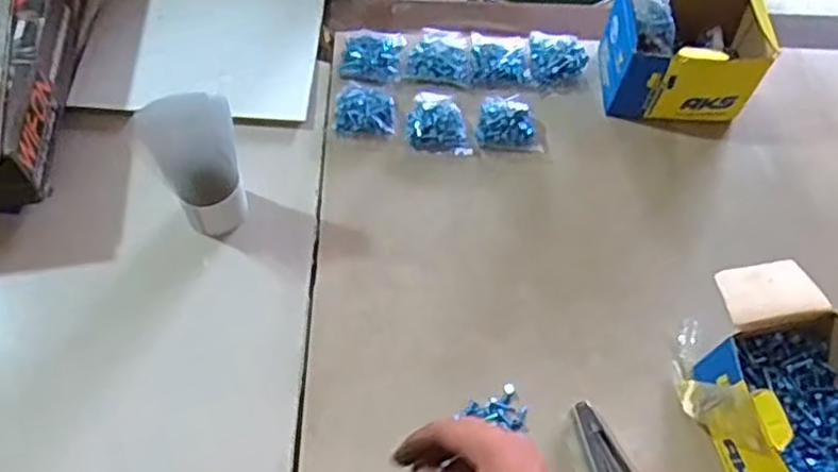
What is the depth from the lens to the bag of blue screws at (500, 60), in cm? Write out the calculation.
Opposite edges: (471, 60), (527, 60)
Physical size parallel to the image plane ≈ 6.2 cm
Size in pixels = 527 - 471 = 56 px
Focal length ≈ 750 px
Distance from the camera = focal length * physical size / size in pixels = 750 * 6.2 / 56 = 83.0 cm
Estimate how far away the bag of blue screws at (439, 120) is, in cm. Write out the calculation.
Opposite edges: (406, 123), (465, 123)
Physical size parallel to the image plane ≈ 6.2 cm
Size in pixels = 465 - 406 = 59 px
Distance from the camera = focal length * physical size / size in pixels = 750 * 6.2 / 59 = 78.8 cm
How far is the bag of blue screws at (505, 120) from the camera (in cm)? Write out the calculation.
Opposite edges: (474, 131), (539, 132)
Physical size parallel to the image plane ≈ 6.8 cm
Size in pixels = sqrt((539 - 474)^2 + (132 - 131)^2) = 65 px
Distance from the camera = focal length * physical size / size in pixels = 750 * 6.8 / 65 = 78.5 cm
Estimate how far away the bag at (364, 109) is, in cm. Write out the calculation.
Opposite edges: (334, 110), (395, 109)
Physical size parallel to the image plane ≈ 6.5 cm
Size in pixels = sqrt((395 - 334)^2 + (110 - 109)^2) = 61 px
Distance from the camera = focal length * physical size / size in pixels = 750 * 6.5 / 61 = 79.9 cm
